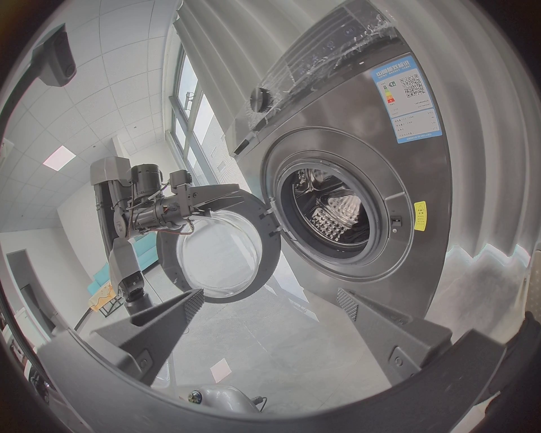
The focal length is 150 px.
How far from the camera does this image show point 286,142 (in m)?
0.32

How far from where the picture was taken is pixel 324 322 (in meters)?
0.52

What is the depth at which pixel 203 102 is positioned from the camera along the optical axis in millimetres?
1593

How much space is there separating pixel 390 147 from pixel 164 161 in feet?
14.59

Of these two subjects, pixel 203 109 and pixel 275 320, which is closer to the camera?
pixel 275 320

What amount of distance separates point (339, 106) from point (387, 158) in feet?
0.36

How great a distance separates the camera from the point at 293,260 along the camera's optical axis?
0.64 m

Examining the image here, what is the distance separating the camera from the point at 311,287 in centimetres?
65.5

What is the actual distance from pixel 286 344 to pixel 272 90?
33.44 inches

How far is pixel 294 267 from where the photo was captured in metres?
0.67

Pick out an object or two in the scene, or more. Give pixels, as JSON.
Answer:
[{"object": "open door", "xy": [226, 253]}]

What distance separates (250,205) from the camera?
0.50 metres

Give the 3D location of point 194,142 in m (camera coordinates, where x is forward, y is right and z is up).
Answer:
(2.380, -1.437, 1.385)

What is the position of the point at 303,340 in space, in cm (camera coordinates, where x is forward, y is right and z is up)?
(48.0, 13.6, -51.3)

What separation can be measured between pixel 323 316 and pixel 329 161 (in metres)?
0.63

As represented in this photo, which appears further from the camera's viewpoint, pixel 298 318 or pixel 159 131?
pixel 159 131

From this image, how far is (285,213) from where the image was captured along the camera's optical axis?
0.50m
